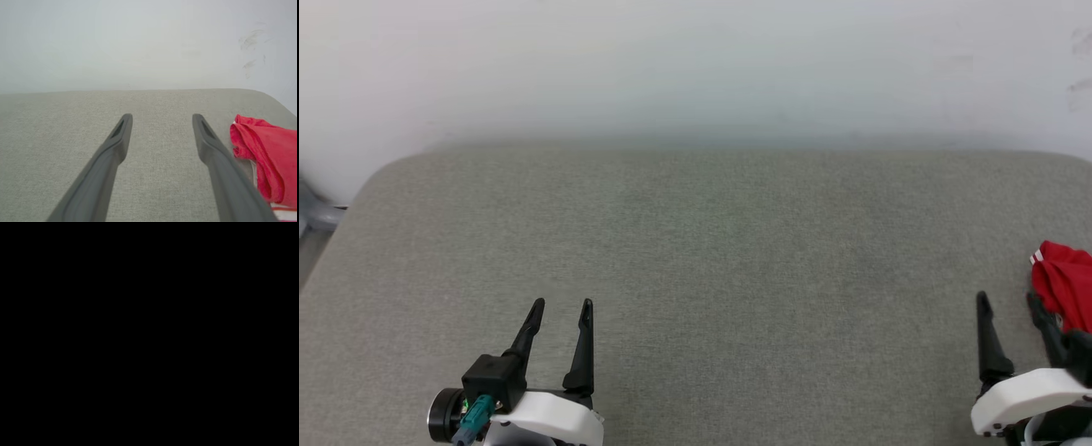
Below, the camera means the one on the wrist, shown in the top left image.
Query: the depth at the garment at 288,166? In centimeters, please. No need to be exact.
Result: Roughly 17 cm from the viewpoint.
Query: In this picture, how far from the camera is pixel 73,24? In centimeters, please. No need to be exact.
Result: It's 53 cm away.
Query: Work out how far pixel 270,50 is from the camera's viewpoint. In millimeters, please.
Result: It's roughly 505 mm from the lens.
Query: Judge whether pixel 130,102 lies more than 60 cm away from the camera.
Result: No
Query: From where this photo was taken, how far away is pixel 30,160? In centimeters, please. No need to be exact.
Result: 26 cm or so.
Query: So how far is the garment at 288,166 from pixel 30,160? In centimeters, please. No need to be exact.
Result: About 37 cm apart.
